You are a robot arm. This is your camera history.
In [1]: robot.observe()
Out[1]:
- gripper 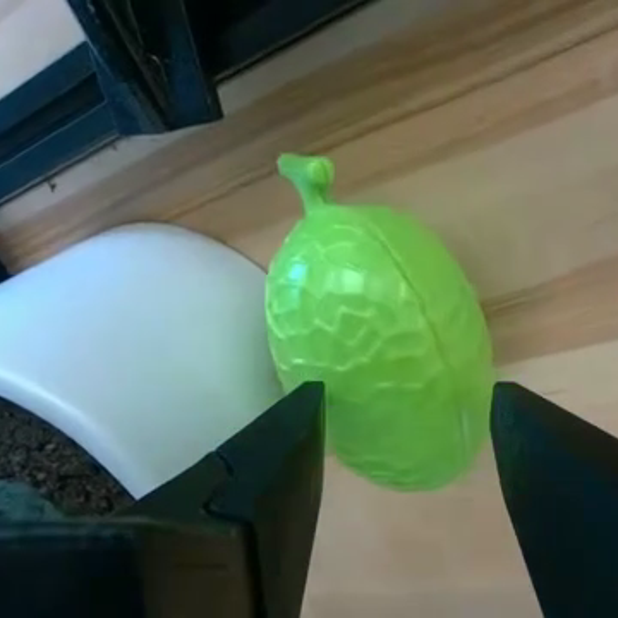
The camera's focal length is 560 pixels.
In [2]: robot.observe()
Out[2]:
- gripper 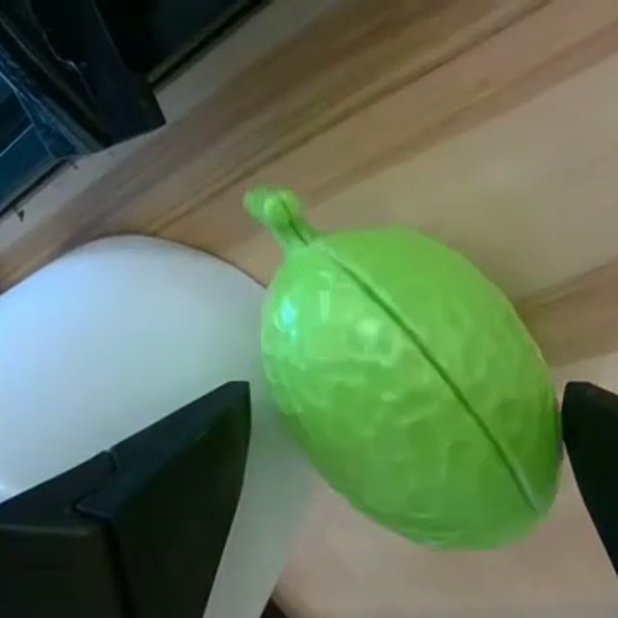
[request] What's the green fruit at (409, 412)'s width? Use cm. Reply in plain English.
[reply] Close to 5.0 cm.
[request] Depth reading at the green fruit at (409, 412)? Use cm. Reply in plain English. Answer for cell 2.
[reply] Roughly 8.9 cm from the viewpoint.
